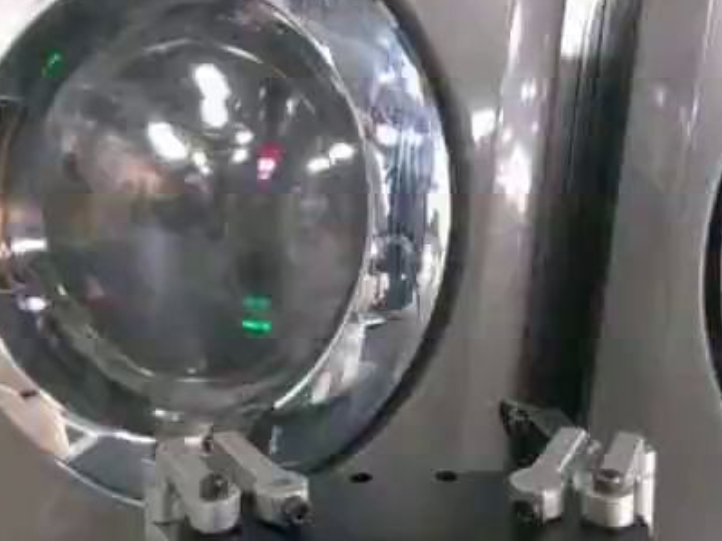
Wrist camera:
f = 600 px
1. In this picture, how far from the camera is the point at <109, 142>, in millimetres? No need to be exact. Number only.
610
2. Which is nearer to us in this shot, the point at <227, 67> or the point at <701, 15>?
point at <701, 15>
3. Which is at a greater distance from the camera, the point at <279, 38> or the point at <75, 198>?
point at <75, 198>
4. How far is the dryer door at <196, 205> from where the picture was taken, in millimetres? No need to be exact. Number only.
597
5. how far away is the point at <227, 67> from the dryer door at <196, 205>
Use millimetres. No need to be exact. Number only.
136
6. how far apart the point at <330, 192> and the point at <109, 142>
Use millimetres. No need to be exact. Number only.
242
